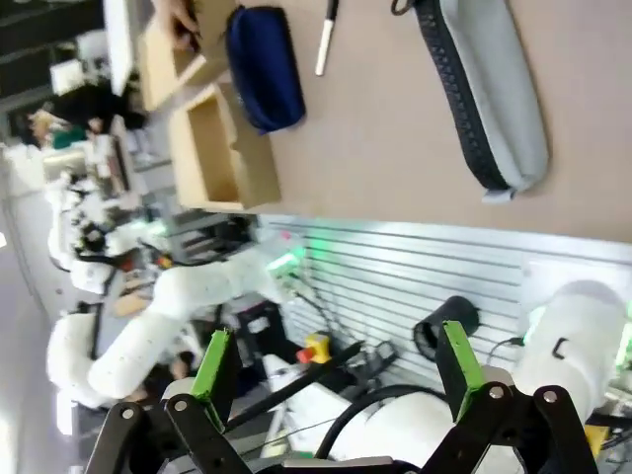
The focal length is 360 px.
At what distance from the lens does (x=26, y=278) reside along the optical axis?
413.7cm

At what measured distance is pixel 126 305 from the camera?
2.740 meters

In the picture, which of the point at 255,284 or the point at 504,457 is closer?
the point at 504,457

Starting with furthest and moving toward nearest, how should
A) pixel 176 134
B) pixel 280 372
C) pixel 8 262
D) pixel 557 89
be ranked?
pixel 8 262
pixel 280 372
pixel 176 134
pixel 557 89

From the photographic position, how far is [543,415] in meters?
0.076

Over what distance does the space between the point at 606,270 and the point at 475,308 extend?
0.830 ft

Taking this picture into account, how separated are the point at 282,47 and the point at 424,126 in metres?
0.276

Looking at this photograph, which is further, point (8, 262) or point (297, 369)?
point (8, 262)

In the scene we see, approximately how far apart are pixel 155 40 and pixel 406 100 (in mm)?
711

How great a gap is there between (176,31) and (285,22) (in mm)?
260

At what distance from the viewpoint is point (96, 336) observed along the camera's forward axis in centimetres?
83.2

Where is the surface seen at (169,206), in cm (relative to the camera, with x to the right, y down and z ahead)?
(-98.0, -25.7, 227.3)

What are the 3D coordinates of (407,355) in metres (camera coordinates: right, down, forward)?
(0.207, 0.248, 0.769)

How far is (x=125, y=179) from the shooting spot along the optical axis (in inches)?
85.29

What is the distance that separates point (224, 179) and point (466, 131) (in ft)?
2.097

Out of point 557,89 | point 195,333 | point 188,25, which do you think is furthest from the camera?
point 195,333

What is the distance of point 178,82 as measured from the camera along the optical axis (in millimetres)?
712

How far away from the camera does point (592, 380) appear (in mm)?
279

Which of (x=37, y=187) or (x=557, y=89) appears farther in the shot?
(x=37, y=187)

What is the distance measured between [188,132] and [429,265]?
1.952 feet

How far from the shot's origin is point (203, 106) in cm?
73.7

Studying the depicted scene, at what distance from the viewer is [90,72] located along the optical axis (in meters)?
4.122

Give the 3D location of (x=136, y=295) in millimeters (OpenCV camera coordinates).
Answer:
(-1504, 426, 2757)
